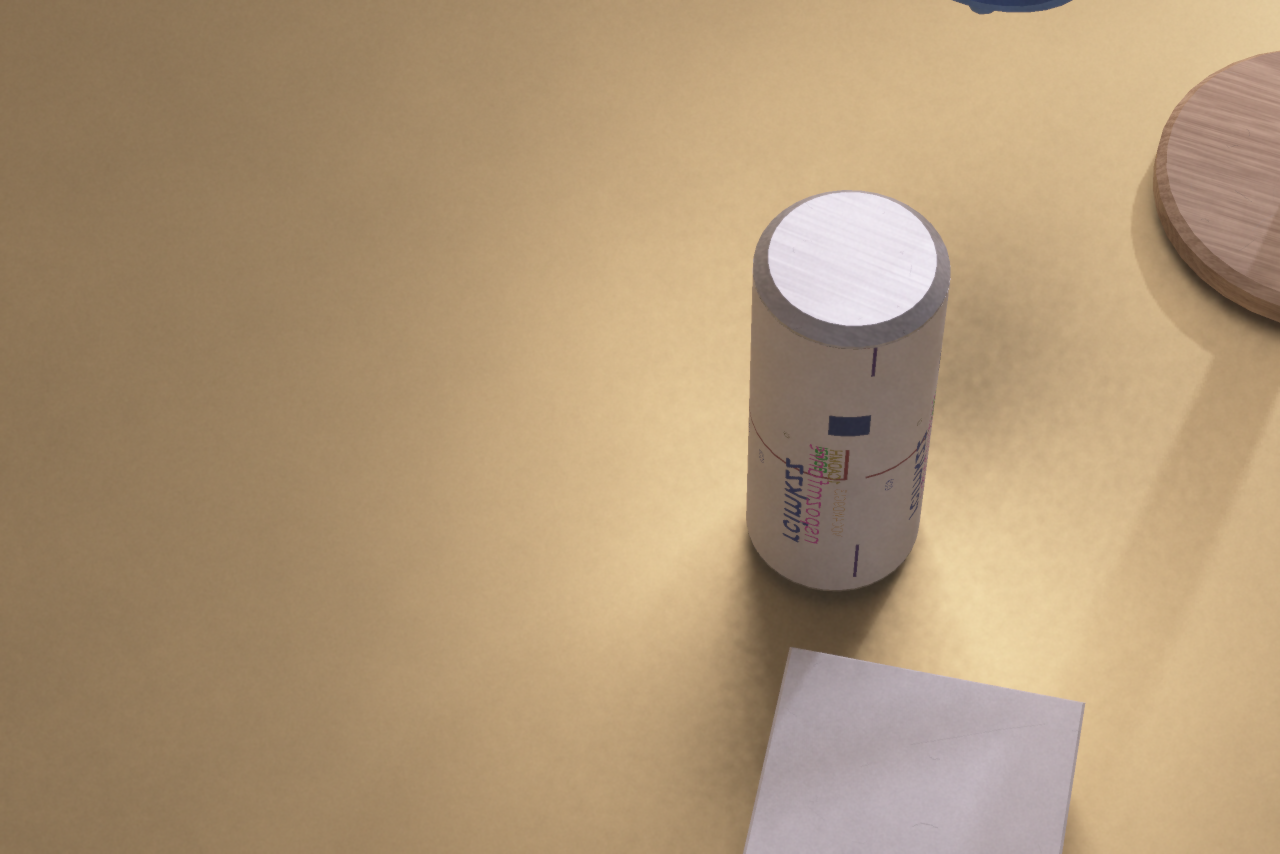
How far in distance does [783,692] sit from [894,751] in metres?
0.035

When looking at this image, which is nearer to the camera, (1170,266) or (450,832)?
(450,832)

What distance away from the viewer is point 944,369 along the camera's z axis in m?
0.870

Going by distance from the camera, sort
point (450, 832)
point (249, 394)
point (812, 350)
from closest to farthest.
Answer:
point (812, 350)
point (450, 832)
point (249, 394)

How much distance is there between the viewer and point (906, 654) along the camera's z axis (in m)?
0.812

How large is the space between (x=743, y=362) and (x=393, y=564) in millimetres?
132

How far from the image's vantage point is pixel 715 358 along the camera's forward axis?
2.866 ft

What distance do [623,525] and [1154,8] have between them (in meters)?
0.282

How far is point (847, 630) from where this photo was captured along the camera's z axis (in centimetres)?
81.7

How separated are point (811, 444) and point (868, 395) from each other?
1.17 inches

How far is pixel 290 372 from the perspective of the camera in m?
0.874

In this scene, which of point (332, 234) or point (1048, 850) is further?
point (332, 234)

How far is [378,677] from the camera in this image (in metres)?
0.810

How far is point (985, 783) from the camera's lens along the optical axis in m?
0.736

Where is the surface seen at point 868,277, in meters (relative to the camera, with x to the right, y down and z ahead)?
(0.061, -0.040, 0.723)

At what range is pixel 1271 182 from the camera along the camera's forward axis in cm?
89.2

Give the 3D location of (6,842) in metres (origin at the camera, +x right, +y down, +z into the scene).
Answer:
(-0.182, 0.120, 0.782)
